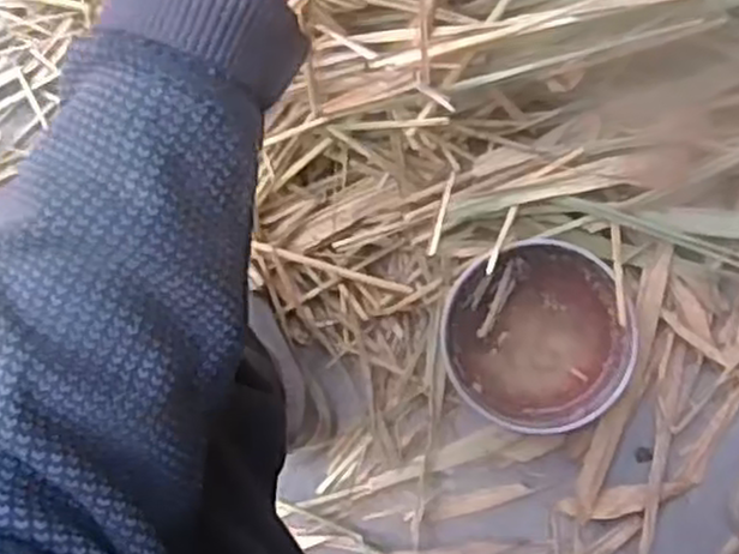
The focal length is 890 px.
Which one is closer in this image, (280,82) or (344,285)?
(280,82)

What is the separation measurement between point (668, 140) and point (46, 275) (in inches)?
22.70

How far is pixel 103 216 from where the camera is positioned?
0.970 feet

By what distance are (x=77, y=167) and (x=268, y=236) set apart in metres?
0.518

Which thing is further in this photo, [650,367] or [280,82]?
[650,367]

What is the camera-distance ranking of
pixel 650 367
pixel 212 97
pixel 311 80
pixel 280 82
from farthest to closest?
pixel 650 367 → pixel 311 80 → pixel 280 82 → pixel 212 97

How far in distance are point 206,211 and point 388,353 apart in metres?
0.539

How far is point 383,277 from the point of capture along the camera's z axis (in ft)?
2.732

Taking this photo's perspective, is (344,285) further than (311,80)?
Yes

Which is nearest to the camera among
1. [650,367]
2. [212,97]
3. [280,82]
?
[212,97]

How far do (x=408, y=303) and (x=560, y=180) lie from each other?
183 mm

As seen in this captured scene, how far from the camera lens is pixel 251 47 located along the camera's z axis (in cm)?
31.0

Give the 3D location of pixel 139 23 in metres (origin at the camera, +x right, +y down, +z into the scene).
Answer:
(-0.078, -0.086, 0.302)

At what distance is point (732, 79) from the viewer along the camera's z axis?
0.716m

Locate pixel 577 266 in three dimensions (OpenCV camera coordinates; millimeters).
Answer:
(186, -9, 800)

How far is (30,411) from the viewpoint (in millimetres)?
287

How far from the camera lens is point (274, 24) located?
0.312 metres

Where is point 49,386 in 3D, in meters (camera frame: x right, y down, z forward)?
(-0.105, 0.036, 0.291)

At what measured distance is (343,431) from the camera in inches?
33.71

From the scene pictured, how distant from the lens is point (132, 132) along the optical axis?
298 millimetres

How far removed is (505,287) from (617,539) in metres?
0.247

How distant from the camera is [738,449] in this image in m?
0.802

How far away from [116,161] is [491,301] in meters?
0.543
